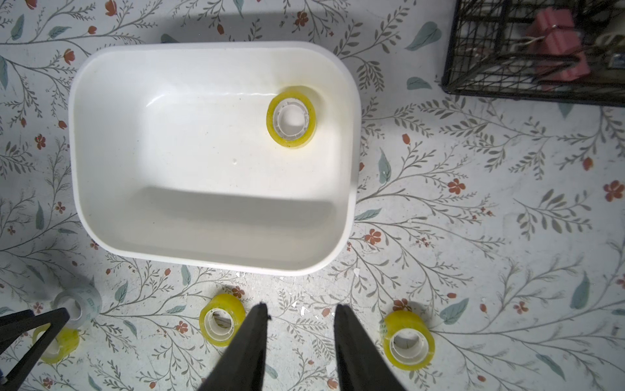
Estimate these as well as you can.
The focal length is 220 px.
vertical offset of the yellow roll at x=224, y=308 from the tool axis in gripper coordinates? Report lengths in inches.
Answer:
It's 5.0 inches down in the gripper's frame.
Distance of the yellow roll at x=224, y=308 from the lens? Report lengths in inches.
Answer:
9.5 inches, roughly.
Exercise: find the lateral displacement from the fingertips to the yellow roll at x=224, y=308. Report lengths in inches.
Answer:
Best guess: 3.5 inches left.
